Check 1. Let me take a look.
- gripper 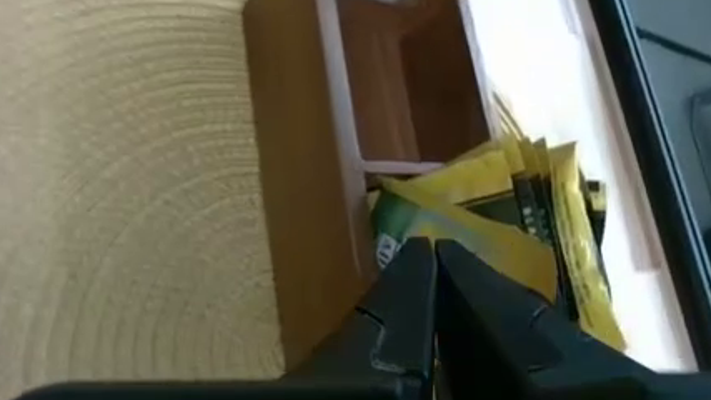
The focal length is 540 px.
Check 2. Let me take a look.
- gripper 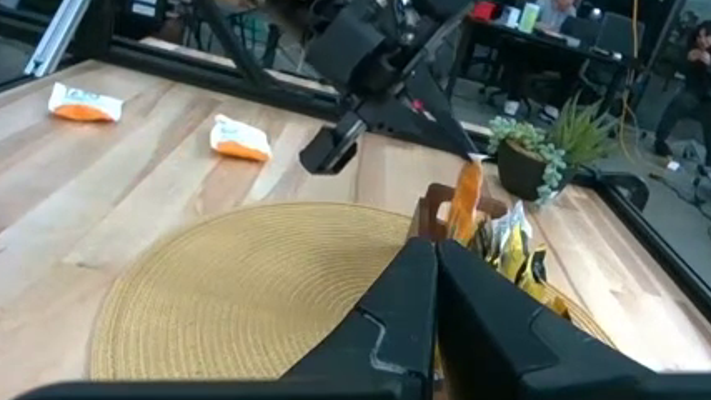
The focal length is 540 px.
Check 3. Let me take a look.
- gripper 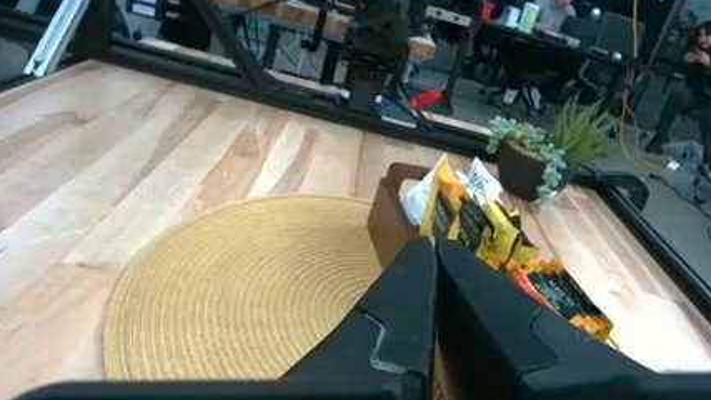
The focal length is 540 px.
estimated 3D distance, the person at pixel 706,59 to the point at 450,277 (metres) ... 4.089
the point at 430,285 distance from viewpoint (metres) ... 0.083
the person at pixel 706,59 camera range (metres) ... 3.345
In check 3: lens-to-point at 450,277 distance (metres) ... 0.088
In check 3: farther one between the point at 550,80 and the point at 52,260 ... point at 550,80
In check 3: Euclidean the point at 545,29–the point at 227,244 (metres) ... 3.699
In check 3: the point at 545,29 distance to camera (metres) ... 3.609
